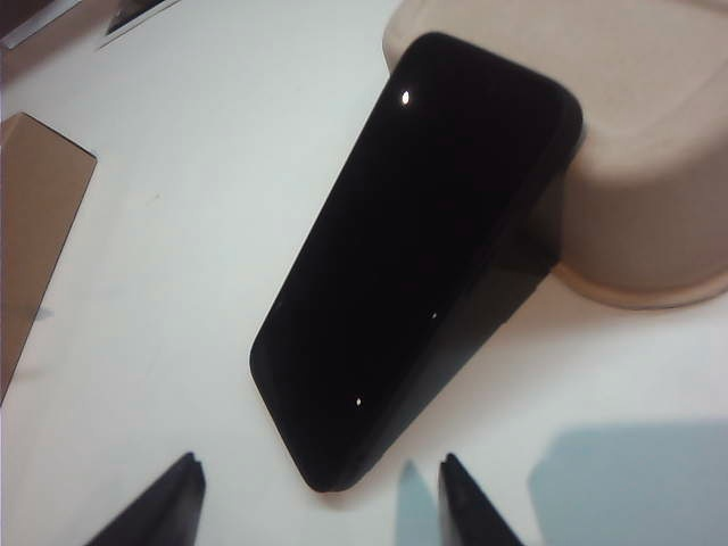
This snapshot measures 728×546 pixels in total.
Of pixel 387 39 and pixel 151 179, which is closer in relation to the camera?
pixel 387 39

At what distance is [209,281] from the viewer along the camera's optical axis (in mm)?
294

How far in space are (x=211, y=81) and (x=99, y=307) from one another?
0.188 meters

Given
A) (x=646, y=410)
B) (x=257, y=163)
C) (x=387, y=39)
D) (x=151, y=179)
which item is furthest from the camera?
(x=151, y=179)

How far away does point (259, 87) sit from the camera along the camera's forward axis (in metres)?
0.359

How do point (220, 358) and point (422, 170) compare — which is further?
point (220, 358)

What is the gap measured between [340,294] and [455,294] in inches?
2.04

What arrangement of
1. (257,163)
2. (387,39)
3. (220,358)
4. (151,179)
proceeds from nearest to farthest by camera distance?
(387,39) < (220,358) < (257,163) < (151,179)

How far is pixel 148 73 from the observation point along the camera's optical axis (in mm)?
469

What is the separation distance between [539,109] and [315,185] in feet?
0.510

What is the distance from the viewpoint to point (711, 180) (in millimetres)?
140

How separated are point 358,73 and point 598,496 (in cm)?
25.1

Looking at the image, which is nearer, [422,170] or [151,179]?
[422,170]

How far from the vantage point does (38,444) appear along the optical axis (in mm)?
311

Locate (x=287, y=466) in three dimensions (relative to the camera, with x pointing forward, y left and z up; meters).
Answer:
(0.214, 0.034, -0.081)

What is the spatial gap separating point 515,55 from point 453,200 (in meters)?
0.059

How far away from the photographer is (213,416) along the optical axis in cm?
24.7

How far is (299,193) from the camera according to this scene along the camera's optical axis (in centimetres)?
28.6

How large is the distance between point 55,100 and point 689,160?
632mm

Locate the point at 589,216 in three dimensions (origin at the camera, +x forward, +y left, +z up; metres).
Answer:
(0.158, -0.067, 0.017)

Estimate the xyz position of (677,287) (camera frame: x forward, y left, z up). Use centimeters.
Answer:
(16.3, -9.6, -0.5)

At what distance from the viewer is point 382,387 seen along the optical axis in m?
0.177

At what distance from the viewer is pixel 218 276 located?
29.1 cm
